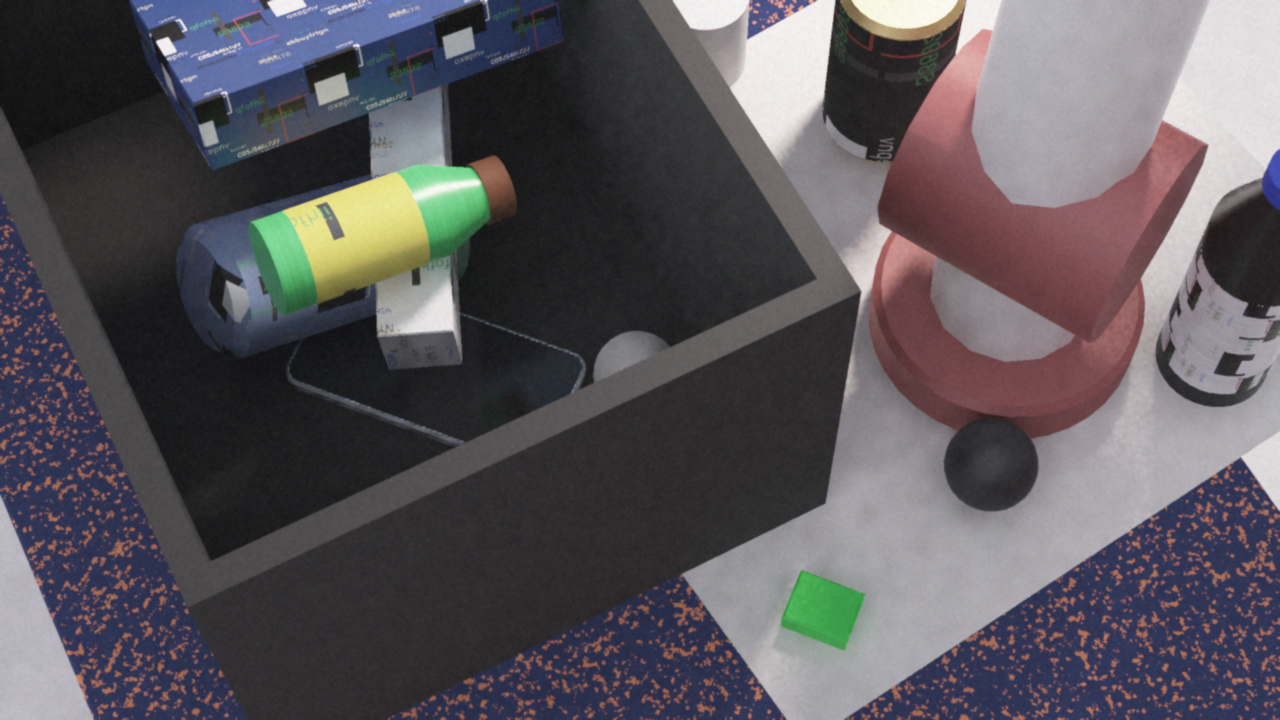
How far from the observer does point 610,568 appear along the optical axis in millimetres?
1025

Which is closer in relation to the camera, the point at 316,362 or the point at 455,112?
the point at 316,362

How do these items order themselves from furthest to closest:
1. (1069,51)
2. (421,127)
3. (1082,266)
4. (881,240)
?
(881,240) → (421,127) → (1082,266) → (1069,51)

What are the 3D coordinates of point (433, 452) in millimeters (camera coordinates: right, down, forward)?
(-105, 47, 1107)

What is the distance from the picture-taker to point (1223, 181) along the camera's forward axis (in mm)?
1181

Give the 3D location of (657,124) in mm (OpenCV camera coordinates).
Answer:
(8, -111, 1029)

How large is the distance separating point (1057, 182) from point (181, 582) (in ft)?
1.345

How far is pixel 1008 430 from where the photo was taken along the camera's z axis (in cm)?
106.5

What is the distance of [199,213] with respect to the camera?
1173mm

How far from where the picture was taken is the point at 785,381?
940 millimetres

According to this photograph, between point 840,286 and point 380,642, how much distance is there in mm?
259

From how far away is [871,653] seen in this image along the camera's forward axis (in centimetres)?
105.9

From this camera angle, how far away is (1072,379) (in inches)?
42.82

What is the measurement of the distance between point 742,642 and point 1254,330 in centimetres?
28.9

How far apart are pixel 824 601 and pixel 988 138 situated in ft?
0.801

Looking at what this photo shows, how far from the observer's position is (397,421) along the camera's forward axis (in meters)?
1.108

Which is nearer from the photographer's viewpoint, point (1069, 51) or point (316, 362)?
point (1069, 51)
